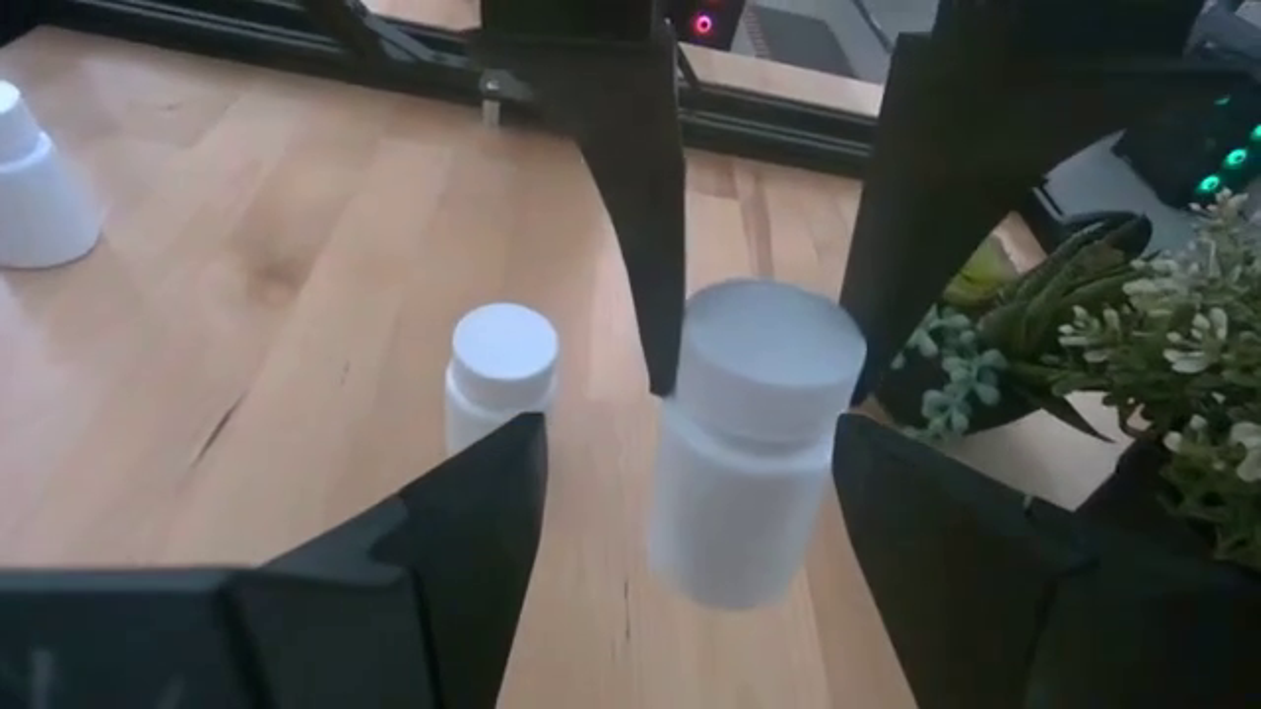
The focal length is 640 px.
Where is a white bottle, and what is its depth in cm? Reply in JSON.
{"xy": [773, 353], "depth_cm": 12.0}
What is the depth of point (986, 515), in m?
0.070
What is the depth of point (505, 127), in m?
0.442
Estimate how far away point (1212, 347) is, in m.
0.172
